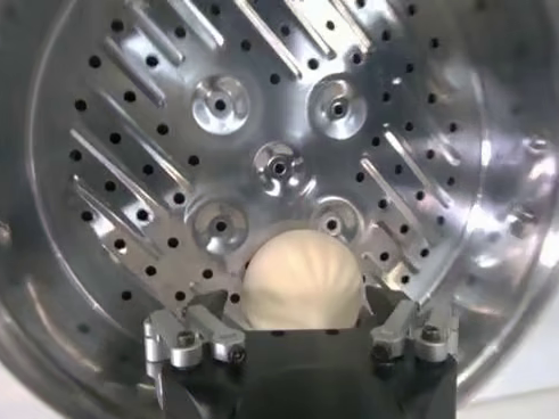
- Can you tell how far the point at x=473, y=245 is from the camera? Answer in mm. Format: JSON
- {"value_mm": 251}
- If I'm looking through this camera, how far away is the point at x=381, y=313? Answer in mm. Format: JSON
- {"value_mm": 185}
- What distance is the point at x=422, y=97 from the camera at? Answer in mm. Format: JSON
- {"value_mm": 239}
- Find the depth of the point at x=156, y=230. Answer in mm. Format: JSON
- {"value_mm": 225}
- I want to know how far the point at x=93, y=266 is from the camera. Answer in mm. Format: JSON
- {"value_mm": 217}
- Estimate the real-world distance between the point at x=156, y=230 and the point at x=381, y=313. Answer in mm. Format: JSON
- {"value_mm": 136}
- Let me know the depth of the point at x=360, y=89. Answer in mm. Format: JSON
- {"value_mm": 231}
